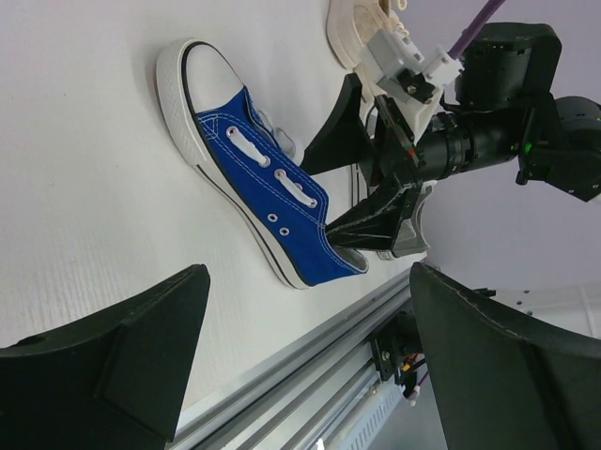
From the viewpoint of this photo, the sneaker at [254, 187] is 30.3 cm away.
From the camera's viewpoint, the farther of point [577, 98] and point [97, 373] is point [577, 98].
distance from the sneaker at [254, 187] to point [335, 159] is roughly 11.3 cm
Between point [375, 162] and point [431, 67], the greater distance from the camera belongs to point [375, 162].
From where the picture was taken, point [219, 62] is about 29.3 cm away.
